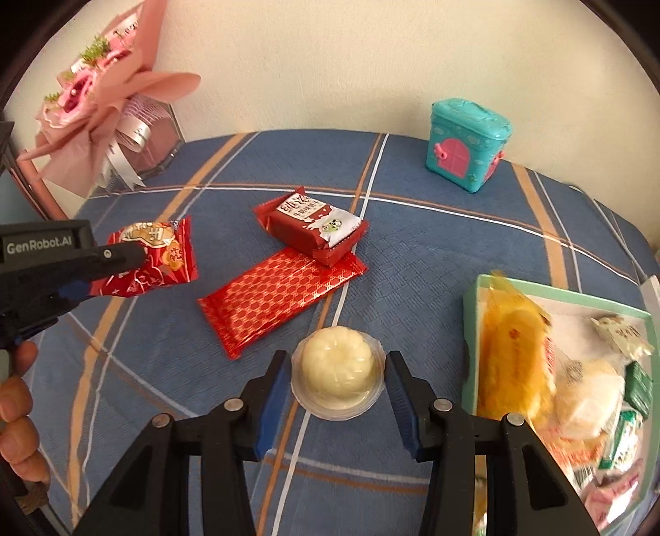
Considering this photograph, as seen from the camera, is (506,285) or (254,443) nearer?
(254,443)

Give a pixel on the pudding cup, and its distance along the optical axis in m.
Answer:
[336, 371], 0.087 m

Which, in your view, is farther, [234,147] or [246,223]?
[234,147]

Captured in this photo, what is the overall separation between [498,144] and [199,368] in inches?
12.92

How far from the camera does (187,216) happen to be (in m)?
0.247

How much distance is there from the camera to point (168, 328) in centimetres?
18.1

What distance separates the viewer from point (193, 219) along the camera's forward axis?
244 millimetres

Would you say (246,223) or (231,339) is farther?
(246,223)

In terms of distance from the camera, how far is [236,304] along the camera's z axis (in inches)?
6.88

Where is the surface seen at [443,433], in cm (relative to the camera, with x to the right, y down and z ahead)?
(3.3, 4.4, 6.4)

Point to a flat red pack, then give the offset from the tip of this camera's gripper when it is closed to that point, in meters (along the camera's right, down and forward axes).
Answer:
[281, 297], offset (-0.039, -0.031, 0.048)

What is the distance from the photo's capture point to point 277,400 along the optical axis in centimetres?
9.0

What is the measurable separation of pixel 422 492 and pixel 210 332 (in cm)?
18.8

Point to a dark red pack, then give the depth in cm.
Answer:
[314,229], 17.4 cm

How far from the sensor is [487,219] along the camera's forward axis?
212 millimetres

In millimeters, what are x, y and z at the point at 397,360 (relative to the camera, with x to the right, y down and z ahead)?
(27, 30, 103)

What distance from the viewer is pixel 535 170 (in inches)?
10.49

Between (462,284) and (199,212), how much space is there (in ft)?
0.897

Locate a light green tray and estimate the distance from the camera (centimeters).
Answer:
[470,330], 14.6 centimeters

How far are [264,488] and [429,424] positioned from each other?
12.4 cm

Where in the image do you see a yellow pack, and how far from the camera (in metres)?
[512, 351], 0.112 metres

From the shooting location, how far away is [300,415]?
0.478ft
